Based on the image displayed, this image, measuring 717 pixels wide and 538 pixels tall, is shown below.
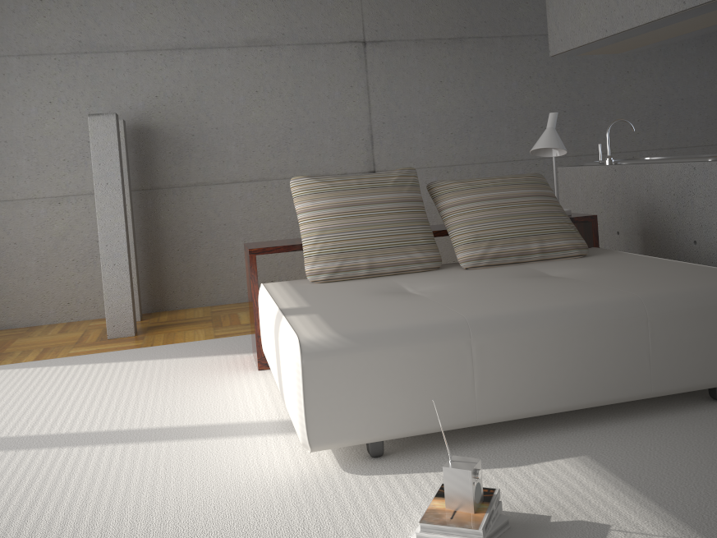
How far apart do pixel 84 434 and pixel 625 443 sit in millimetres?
2374

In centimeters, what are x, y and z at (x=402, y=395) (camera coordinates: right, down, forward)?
(17, 48, 283)

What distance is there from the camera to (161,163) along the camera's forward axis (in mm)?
6351

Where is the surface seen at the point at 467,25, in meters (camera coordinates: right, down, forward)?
(1.06, -2.35, 6.82)

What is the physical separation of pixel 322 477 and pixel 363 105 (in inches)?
178

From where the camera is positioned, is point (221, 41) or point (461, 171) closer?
point (221, 41)

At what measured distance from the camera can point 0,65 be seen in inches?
235

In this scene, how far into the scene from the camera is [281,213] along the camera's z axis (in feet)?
21.8

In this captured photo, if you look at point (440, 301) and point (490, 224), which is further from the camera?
point (490, 224)

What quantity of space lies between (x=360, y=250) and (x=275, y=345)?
892 millimetres

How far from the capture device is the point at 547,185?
4.54 metres

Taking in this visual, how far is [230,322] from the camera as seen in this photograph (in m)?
5.80

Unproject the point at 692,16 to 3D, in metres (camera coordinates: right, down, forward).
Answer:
(2.18, -1.65, 4.61)

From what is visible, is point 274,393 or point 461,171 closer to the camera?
point 274,393

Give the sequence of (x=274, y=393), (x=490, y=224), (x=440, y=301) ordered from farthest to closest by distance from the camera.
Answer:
(x=490, y=224), (x=274, y=393), (x=440, y=301)

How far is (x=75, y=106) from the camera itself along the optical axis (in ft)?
20.1

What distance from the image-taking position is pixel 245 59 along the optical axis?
6.40 metres

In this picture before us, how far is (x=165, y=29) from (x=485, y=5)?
304 cm

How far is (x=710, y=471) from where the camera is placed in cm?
261

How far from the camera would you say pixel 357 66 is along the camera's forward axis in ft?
21.8

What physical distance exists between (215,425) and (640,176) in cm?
340

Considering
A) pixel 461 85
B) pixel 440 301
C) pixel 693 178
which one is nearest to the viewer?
pixel 440 301

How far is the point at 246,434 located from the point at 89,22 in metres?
4.37
